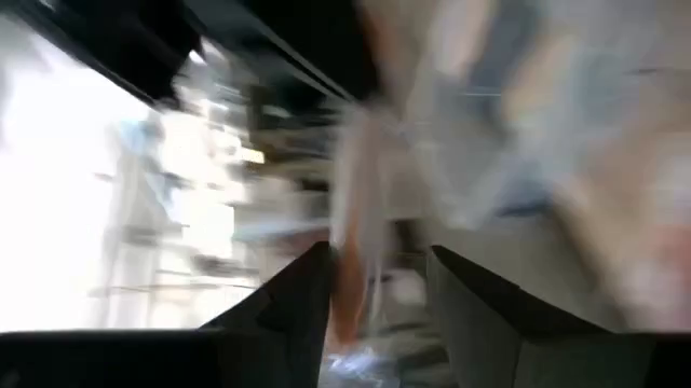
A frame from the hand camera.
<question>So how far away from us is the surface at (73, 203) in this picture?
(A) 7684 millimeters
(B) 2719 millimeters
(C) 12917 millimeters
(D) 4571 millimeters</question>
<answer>(B) 2719 millimeters</answer>
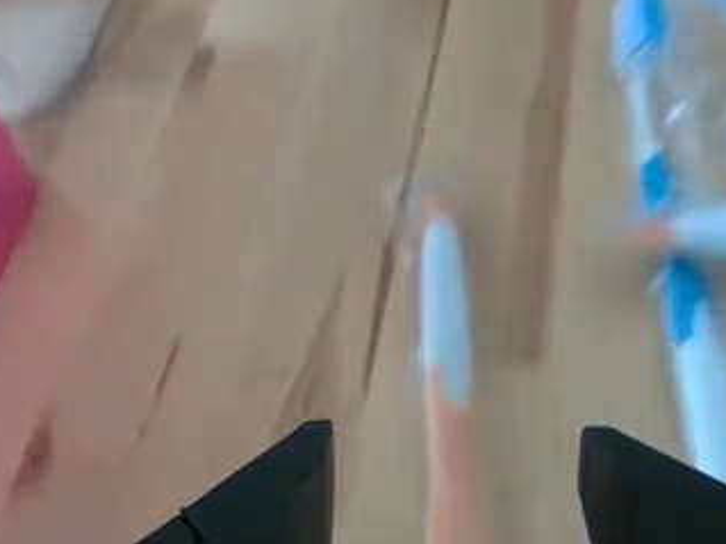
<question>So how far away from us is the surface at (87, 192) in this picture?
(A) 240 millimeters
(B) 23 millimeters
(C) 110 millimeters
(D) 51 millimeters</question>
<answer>(A) 240 millimeters</answer>
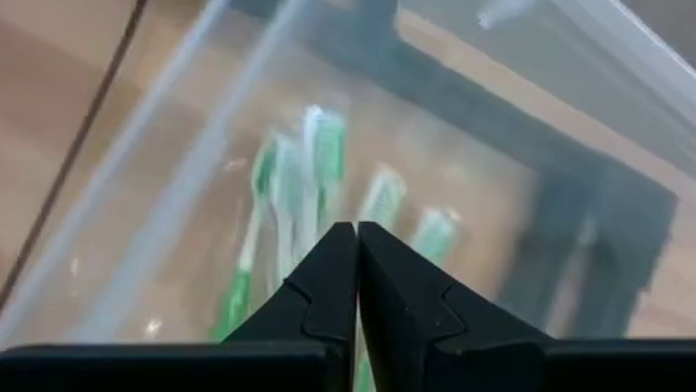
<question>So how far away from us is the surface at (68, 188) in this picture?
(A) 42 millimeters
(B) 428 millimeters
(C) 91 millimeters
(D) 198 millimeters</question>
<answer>(D) 198 millimeters</answer>
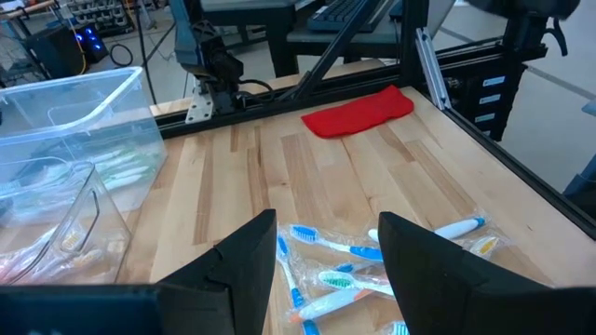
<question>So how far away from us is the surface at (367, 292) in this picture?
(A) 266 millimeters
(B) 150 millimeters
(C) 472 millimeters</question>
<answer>(A) 266 millimeters</answer>
